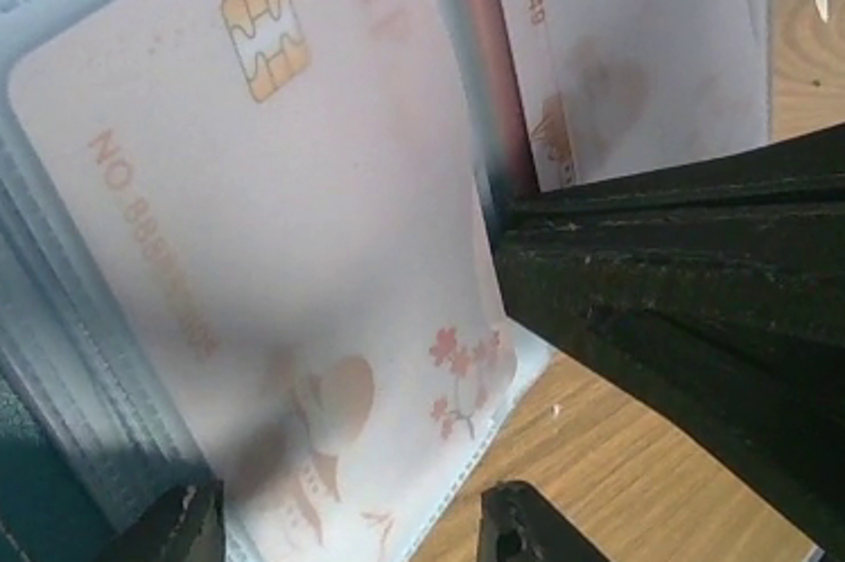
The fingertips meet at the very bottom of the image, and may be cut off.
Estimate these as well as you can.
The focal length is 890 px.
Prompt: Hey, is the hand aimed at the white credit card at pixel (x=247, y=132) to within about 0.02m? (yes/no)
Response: no

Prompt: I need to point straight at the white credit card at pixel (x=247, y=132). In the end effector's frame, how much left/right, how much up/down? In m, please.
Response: left 0.010m and up 0.042m

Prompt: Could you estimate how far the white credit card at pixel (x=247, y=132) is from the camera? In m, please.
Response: 0.087m

